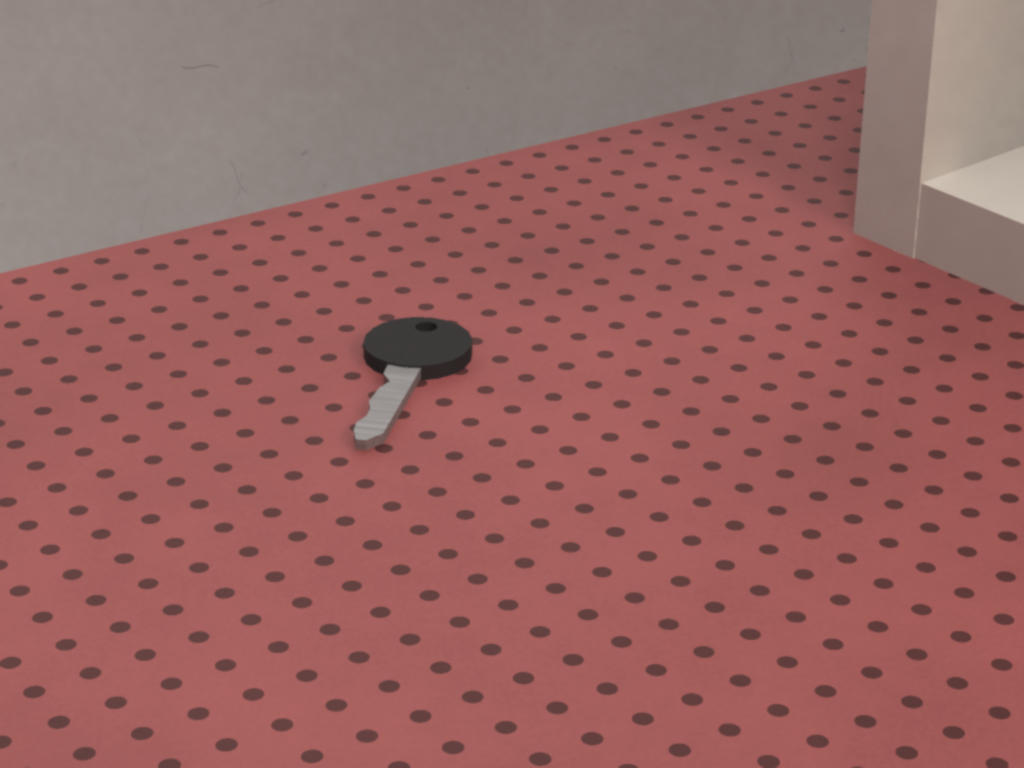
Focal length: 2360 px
distance from camera to the key at (407,365)?
About 41.2 centimetres
ok so the spot at (130,147) and the spot at (93,435), which one is further away from the camera in this shot
The spot at (130,147)
Where along the depth axis is the spot at (641,225), counting from the camera?
About 47.3 centimetres
I'm trying to tell which is farther from the camera, the spot at (991,284) or the spot at (214,598).
The spot at (991,284)
the spot at (997,223) further than 23 centimetres from cam
Answer yes or no.
Yes
depth from camera for the spot at (231,585)
About 35.4 centimetres
What is the distance between the spot at (231,585) and the key at (407,365), measured point to point?
About 7.1 centimetres
